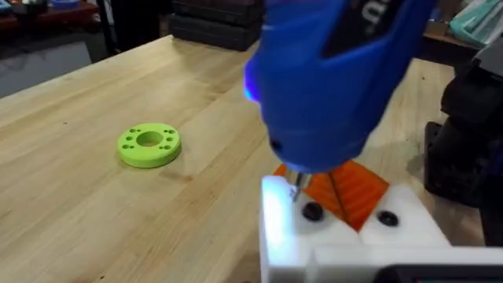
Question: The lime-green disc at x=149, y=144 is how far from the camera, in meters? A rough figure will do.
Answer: 0.44 meters

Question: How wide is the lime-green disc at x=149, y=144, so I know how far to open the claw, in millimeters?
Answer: 87 millimeters

